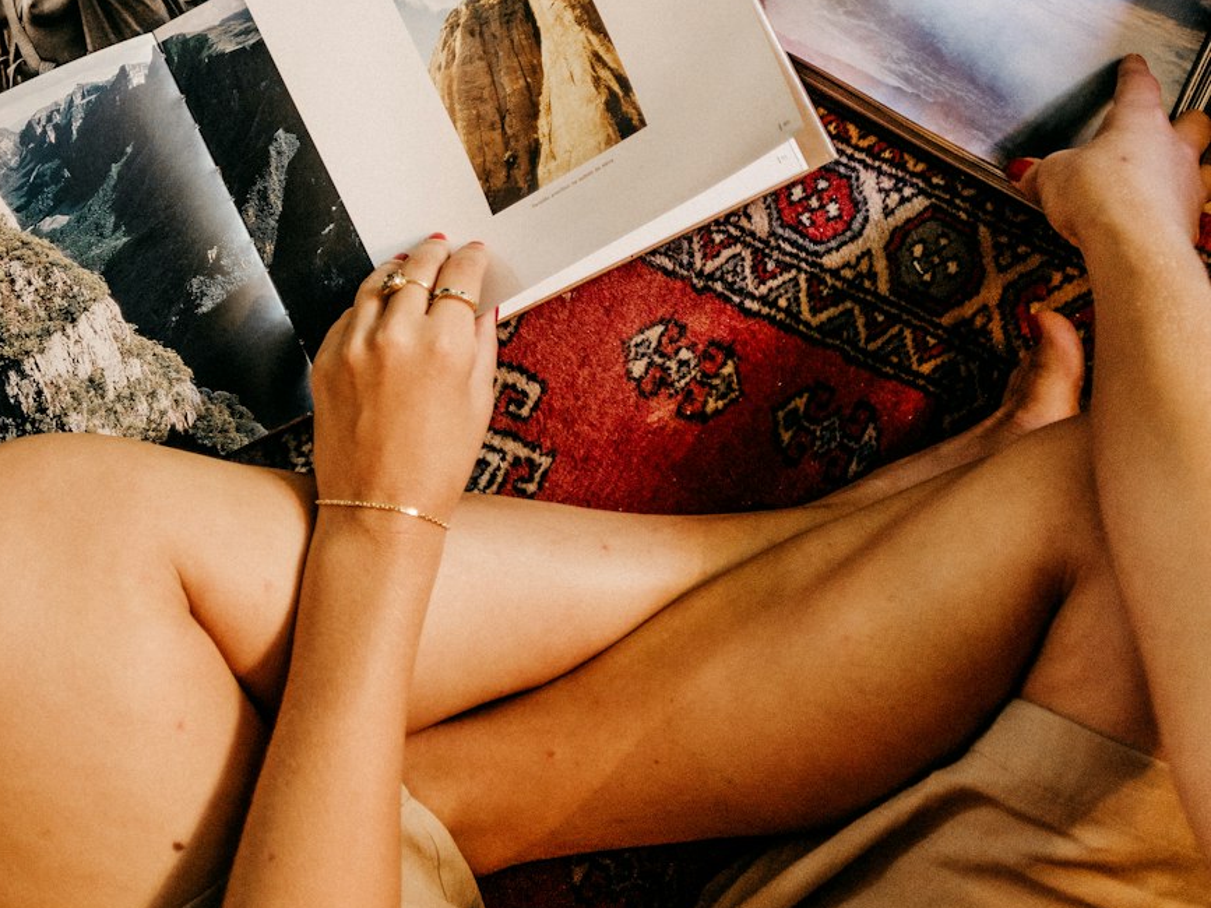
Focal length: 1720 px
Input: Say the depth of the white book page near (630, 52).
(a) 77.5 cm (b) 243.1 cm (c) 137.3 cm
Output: (a)
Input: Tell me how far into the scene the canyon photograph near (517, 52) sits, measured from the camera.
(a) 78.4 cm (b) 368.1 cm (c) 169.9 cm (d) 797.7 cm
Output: (a)
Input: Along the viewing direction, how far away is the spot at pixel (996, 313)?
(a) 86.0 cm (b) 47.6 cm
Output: (a)
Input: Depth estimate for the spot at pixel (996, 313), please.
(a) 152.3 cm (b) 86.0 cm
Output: (b)
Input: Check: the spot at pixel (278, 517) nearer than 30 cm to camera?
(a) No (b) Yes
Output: (a)
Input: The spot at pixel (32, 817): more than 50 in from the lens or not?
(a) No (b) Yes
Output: (a)
